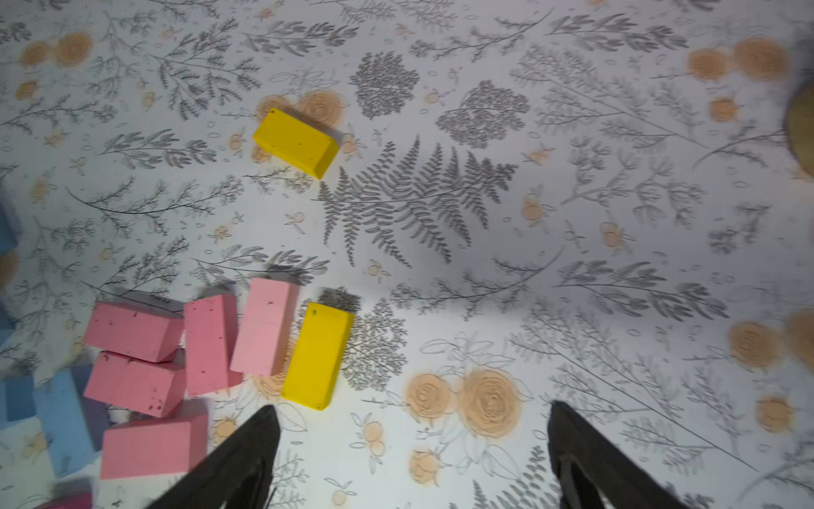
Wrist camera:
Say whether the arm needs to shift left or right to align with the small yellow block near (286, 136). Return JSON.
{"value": "left"}
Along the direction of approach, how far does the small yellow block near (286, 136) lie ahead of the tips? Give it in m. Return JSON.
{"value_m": 0.179}
